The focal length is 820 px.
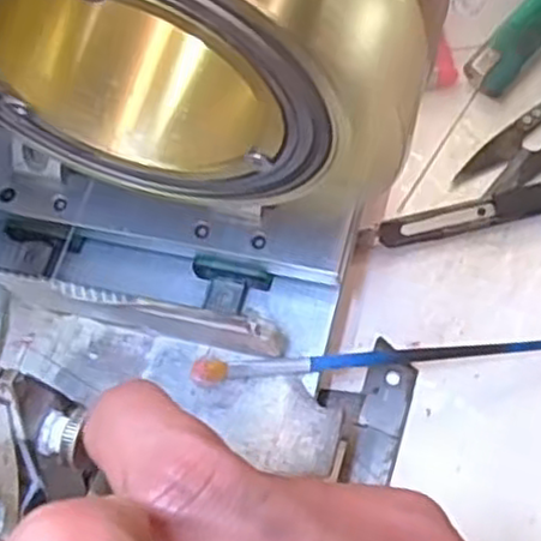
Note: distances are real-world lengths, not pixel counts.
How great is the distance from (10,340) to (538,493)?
18.9cm

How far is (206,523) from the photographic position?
4.64 inches

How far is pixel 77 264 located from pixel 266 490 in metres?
0.201

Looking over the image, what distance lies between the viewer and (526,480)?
0.907 ft

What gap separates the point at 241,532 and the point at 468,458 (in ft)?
0.597

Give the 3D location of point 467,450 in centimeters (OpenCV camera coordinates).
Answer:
(6.9, 6.3, 28.2)

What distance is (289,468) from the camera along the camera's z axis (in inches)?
10.22

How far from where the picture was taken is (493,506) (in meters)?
0.274

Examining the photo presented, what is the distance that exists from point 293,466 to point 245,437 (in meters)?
0.019

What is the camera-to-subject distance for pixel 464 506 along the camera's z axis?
27.5cm

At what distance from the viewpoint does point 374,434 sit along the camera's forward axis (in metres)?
0.288

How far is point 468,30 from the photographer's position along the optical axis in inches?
13.84

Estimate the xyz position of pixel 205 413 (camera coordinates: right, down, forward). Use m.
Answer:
(-0.021, 0.047, 0.274)

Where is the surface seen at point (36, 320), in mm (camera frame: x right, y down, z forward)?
(-81, 18, 292)

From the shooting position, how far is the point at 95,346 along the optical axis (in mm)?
288

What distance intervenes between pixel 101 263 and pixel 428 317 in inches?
4.84

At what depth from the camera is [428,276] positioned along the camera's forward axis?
0.307 meters
